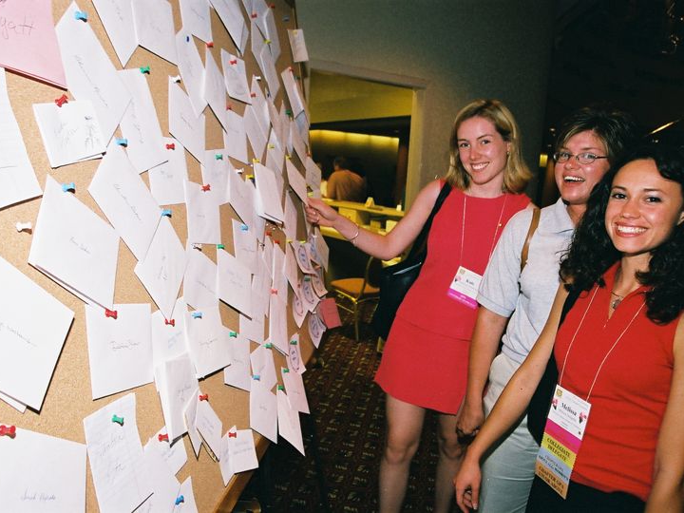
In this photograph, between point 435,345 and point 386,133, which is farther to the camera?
point 386,133

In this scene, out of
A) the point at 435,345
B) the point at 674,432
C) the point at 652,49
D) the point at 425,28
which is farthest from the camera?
the point at 652,49

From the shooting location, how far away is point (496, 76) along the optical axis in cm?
450

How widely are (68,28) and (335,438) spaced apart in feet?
7.99

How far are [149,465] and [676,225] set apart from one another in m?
1.14

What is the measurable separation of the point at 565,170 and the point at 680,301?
0.51 meters

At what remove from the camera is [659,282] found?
945 millimetres

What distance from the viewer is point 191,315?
2.65 ft

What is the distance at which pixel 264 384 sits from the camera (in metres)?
1.10

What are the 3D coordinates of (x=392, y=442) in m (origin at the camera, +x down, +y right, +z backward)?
(0.67, 0.18, -1.57)

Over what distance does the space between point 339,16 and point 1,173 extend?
11.5 ft

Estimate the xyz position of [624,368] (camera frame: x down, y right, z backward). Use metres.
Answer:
(0.24, 0.60, -0.93)

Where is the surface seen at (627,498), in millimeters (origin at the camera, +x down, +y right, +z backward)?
(513, 605, -938)

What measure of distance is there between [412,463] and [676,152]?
6.43 ft

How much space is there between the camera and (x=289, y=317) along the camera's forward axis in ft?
4.50

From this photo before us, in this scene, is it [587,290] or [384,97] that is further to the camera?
[384,97]

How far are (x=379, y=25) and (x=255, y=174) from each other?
3.08 m

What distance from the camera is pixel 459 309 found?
1.51 meters

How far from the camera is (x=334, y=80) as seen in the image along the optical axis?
24.3 ft

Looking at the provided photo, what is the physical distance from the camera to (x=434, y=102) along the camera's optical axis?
4.13m

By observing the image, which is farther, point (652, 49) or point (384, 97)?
point (384, 97)

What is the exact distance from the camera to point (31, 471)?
0.48 metres

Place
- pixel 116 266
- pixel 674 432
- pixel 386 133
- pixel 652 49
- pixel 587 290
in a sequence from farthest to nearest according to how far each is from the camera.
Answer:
pixel 386 133, pixel 652 49, pixel 587 290, pixel 674 432, pixel 116 266
